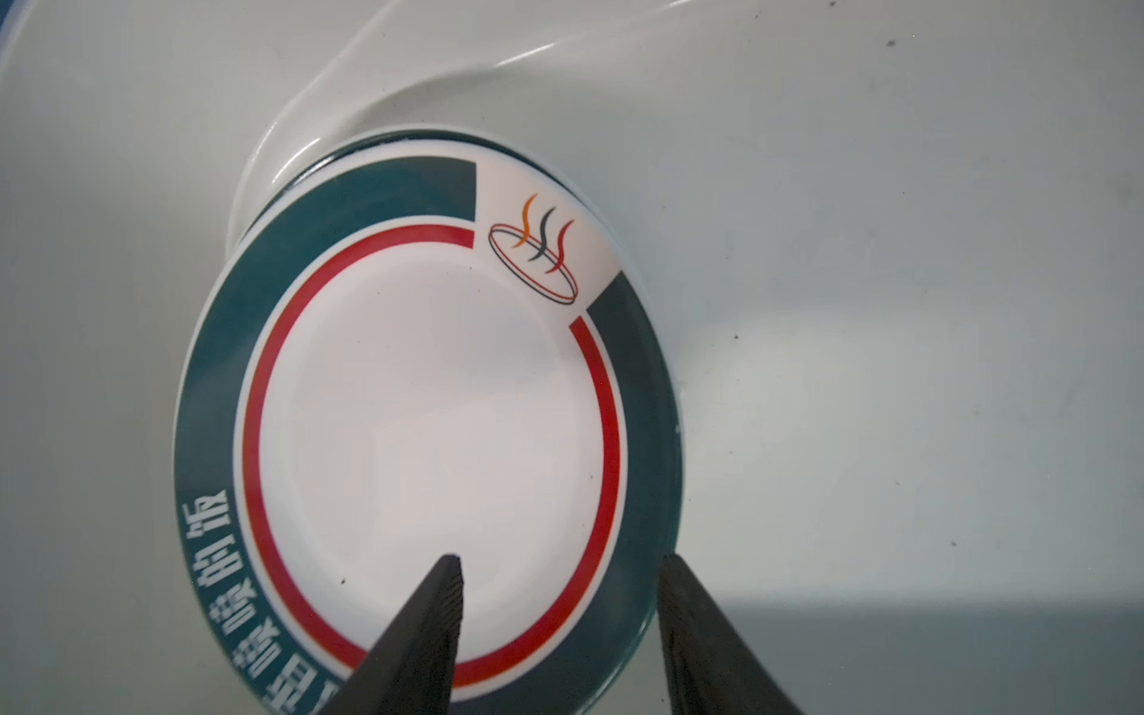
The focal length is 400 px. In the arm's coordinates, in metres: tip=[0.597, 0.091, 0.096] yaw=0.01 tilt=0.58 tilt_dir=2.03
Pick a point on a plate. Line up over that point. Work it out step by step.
Plate: pixel (426, 400)
Spot straight below the gripper: (588, 514)
Offset right in the image ≈ -0.065 m
Offset up in the image ≈ 0.034 m
Image right, in the arm's axes = (cos(yaw), sin(yaw)) = (cos(0.01), sin(0.01)) = (1.000, 0.010)
Image up, in the arm's axes = (-sin(yaw), cos(yaw)) = (-0.010, 1.000)
Move = offset right × image right + offset up × image up = -0.065 × (1.000, 0.010) + 0.034 × (-0.010, 1.000) = (-0.065, 0.033) m
Target = tip + move = (0.597, 0.091) + (-0.065, 0.033) = (0.532, 0.124) m
Distance to move = √((-0.065)² + 0.033²) = 0.073 m
Lined up before moving (within 0.02 m)? 0.073 ≥ 0.02, so no
